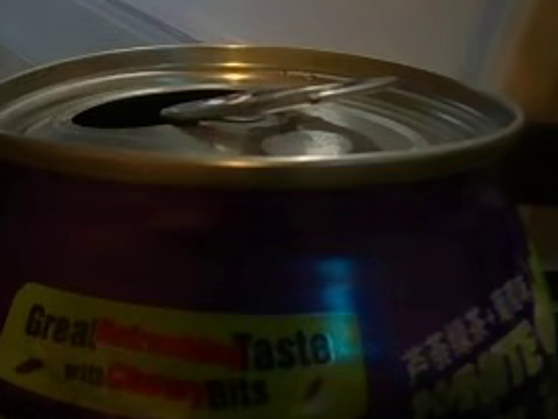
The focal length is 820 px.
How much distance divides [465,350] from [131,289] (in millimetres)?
25

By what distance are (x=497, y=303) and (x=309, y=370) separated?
17 millimetres

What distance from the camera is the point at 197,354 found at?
55 mm

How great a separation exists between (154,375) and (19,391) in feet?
0.03

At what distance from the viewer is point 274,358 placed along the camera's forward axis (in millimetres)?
55

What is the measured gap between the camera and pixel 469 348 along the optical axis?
62mm

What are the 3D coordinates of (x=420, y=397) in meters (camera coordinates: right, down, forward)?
(0.010, 0.013, 0.059)

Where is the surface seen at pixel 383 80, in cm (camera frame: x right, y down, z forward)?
(1.0, -1.3, 8.5)

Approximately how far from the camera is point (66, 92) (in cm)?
7.8

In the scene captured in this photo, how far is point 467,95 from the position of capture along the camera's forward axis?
0.08 m

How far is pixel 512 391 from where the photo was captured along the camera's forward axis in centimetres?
6.4

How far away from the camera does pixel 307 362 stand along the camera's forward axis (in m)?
0.06

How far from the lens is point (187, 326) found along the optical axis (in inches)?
2.15

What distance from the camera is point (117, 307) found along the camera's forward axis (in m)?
0.06

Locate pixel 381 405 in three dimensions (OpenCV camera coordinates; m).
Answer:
(0.007, 0.013, 0.057)
